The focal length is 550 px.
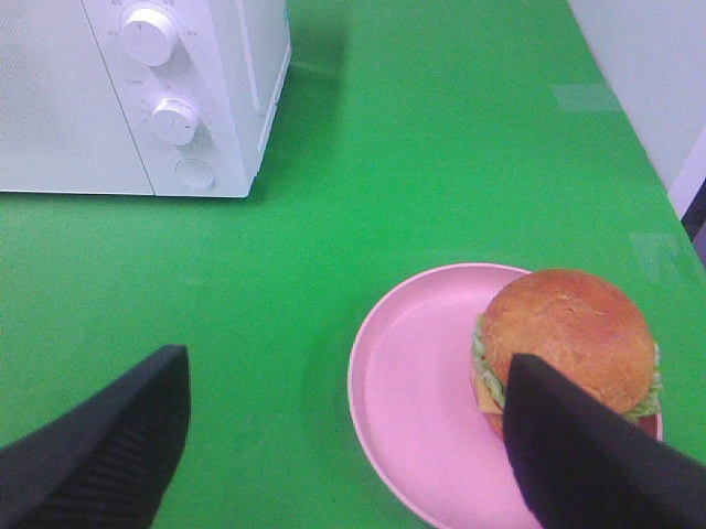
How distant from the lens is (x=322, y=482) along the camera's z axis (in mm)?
363

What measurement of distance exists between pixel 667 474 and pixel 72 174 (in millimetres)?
554

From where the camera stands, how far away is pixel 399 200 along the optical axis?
54.2cm

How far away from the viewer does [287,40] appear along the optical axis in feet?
2.28

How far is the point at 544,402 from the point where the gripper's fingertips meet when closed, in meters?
0.04

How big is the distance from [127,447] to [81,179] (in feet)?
1.67

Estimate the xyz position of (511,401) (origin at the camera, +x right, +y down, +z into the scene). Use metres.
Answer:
(0.034, 0.034, 0.121)

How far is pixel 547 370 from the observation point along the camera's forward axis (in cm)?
11.4

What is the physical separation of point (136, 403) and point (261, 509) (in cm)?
30.5

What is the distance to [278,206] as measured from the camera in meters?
0.54

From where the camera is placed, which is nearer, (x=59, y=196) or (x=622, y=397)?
(x=622, y=397)

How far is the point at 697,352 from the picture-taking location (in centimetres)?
41.9

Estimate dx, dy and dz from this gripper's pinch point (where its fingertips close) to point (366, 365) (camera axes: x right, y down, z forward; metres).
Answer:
(0.010, 0.057, 0.281)

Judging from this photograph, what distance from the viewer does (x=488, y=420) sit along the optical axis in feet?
1.20

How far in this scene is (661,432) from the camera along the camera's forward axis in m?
0.35

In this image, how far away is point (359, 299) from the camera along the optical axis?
0.46m

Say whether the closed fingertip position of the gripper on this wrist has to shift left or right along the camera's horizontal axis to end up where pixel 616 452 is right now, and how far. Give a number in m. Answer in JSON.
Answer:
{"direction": "right", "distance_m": 0.040}

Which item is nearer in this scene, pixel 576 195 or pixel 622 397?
pixel 622 397

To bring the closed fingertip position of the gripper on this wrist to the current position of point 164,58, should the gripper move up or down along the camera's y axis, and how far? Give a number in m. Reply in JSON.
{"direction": "up", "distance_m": 0.169}

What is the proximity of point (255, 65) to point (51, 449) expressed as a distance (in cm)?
50.1

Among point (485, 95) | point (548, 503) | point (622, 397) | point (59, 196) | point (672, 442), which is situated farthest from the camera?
point (485, 95)

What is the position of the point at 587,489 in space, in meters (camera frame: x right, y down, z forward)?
(0.039, 0.041, 0.092)

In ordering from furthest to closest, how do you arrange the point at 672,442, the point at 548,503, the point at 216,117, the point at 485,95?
the point at 485,95 > the point at 216,117 > the point at 672,442 > the point at 548,503

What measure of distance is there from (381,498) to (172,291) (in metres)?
0.24

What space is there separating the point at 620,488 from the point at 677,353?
1.297ft

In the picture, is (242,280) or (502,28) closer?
(242,280)

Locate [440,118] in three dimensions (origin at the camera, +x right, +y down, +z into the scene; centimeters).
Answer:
(10.0, -14.4, 63.2)
